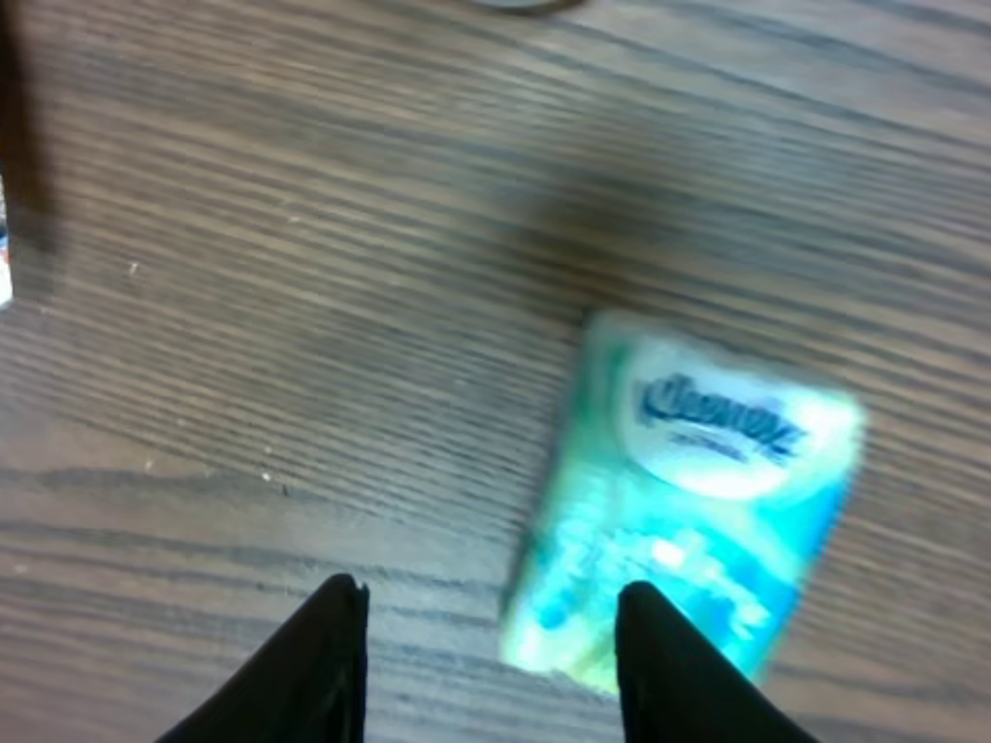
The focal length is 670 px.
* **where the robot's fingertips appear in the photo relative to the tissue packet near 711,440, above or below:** below
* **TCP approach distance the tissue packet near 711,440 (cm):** 4.7
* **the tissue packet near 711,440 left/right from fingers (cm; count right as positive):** +4.1
